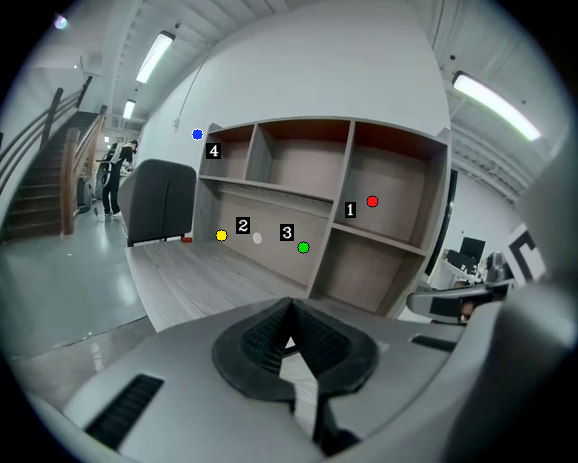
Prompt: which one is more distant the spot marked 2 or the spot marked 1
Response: the spot marked 2

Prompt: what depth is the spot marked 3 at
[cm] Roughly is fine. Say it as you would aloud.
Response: fifty-one centimetres

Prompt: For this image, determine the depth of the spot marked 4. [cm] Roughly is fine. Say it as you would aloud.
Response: seventy-eight centimetres

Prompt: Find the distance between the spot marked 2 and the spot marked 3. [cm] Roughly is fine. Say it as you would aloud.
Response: forty-six centimetres

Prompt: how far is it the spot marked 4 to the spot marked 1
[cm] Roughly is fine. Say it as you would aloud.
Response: one hundred nineteen centimetres

